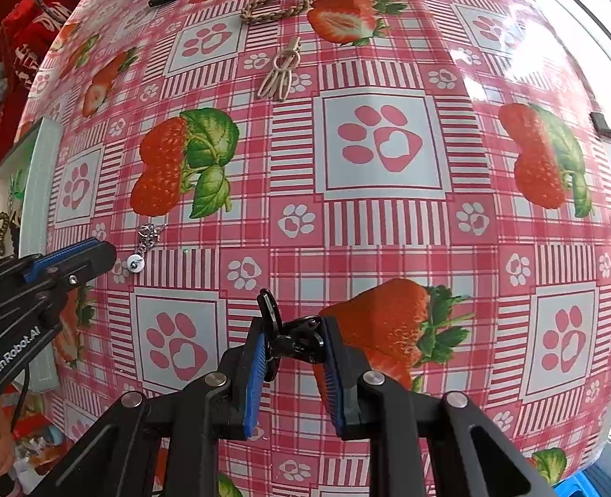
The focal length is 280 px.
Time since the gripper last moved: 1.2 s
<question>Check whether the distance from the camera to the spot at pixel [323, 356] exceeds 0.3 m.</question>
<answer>No</answer>
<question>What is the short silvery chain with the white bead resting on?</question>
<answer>The patterned tablecloth</answer>
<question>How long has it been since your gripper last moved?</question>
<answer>1.2 s</answer>
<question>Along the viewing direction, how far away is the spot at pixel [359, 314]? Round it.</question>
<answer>0.14 m</answer>
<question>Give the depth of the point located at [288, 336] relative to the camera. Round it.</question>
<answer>0.11 m</answer>
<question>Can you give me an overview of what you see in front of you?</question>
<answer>I see a table covered with a red, pink and white cloth patterned with strawberries, paw prints and checks. My gripper's jaws are around a shiny black object, and a few small items lie on the cloth, including a short chain with a white bead and a beige looped piece. Part of a pale tray and another black arm-like device show at the left.</answer>
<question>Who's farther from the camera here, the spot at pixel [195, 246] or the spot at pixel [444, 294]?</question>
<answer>The spot at pixel [195, 246]</answer>
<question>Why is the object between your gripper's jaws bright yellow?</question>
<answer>The object between my jaws is black, not yellow.</answer>
